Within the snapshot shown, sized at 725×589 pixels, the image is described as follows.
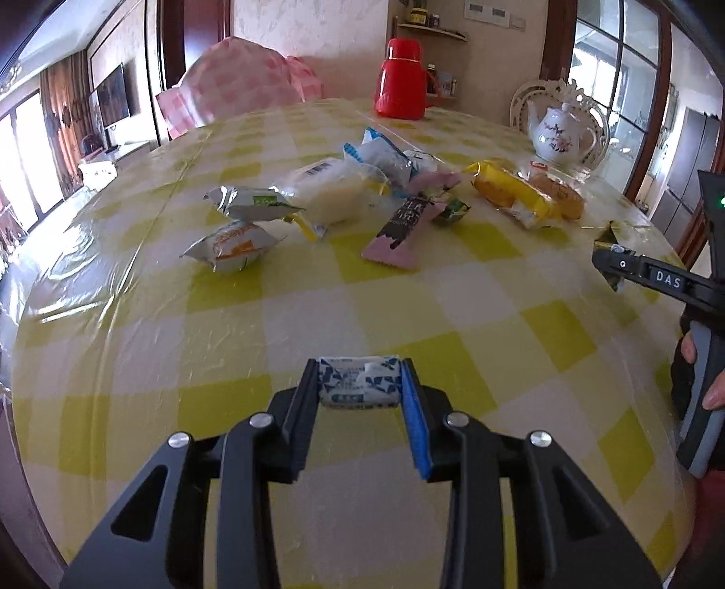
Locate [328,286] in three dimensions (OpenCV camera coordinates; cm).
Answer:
(-2.3, -0.5, 19.0)

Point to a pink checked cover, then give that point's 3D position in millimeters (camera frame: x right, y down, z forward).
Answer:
[244, 86], at (-507, -901, 883)

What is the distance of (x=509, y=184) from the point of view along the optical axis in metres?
0.27

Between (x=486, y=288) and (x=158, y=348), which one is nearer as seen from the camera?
(x=158, y=348)

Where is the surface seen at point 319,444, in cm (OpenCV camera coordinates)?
(-2.0, 7.1, 11.8)

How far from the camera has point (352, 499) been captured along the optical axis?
100 millimetres

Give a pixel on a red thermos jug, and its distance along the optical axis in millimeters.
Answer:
[401, 79], 550 millimeters

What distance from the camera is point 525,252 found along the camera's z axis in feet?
0.78

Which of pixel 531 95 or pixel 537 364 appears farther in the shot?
pixel 531 95

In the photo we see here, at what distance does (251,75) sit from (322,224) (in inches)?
47.58

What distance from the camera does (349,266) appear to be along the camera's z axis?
20.5 centimetres

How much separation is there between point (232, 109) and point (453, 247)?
3.838ft

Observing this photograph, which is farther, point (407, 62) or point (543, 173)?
point (407, 62)

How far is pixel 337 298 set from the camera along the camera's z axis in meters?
0.18

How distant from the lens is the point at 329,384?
0.11m

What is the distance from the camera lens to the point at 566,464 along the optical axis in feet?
0.17

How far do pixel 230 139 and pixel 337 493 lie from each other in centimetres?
61.5

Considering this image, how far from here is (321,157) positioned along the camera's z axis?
0.37 meters

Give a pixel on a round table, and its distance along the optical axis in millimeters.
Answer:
[135,345], 142 millimeters

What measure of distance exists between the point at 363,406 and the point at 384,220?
0.601 ft
